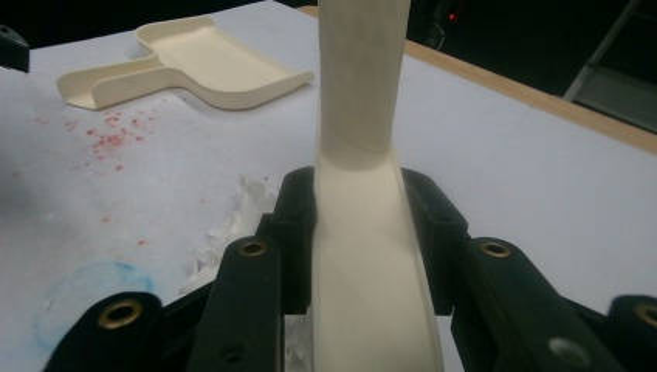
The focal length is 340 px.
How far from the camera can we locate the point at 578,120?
1.213ft

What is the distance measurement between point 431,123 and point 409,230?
24.2cm

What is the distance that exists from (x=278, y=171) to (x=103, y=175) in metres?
0.11

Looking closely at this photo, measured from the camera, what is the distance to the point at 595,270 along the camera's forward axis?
0.667 feet

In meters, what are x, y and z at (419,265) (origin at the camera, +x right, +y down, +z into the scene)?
(0.021, 0.018, 0.077)

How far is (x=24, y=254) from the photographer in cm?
17.2

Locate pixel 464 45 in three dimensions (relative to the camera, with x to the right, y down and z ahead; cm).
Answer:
(69.9, -71.9, 172.1)

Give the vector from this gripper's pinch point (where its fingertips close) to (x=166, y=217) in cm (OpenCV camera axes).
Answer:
(-10.4, 1.2, 8.5)

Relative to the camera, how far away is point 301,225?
3.07 inches

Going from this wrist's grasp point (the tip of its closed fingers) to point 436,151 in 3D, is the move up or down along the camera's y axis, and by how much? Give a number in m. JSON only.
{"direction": "up", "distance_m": 0.035}

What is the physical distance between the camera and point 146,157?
0.23 m

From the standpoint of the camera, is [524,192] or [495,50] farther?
[495,50]

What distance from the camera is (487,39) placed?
1619 millimetres

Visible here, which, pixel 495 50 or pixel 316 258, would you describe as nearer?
pixel 316 258

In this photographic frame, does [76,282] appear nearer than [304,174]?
No

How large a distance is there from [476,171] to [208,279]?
0.21 meters

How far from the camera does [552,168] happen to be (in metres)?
0.27

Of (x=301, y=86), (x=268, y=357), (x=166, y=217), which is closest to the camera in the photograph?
(x=268, y=357)

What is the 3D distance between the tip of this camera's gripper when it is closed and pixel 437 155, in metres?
0.18

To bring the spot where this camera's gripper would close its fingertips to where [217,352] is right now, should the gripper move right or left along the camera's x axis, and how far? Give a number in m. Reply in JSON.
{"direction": "left", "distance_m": 0.024}

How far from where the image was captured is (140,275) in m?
0.17

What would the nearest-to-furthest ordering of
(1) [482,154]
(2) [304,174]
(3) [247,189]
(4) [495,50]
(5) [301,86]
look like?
(2) [304,174], (3) [247,189], (1) [482,154], (5) [301,86], (4) [495,50]

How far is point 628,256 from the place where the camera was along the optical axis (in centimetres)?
21.4

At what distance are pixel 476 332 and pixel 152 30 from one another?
40.3 cm

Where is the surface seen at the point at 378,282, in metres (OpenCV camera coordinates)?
(0.011, 0.022, 0.075)

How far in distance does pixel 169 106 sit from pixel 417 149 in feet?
0.68

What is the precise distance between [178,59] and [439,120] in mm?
262
